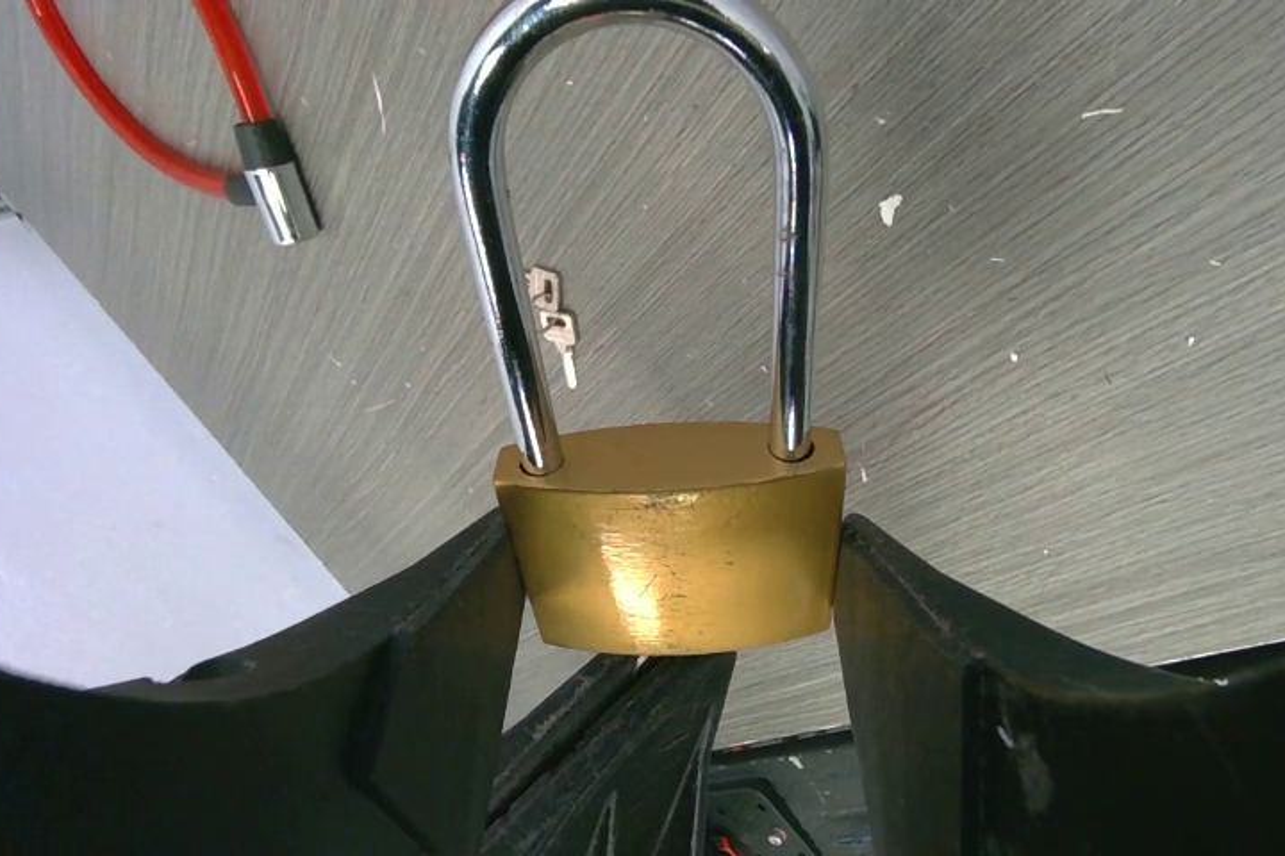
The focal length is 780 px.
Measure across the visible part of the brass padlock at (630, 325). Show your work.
Actual size ≈ 4.7 cm
Opposite edges: (491, 335), (813, 312)
Apparent size = √((813 - 491)² + (335 - 312)²) = 323 px
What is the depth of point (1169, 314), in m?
0.222
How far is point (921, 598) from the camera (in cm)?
9.9
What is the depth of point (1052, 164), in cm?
21.8
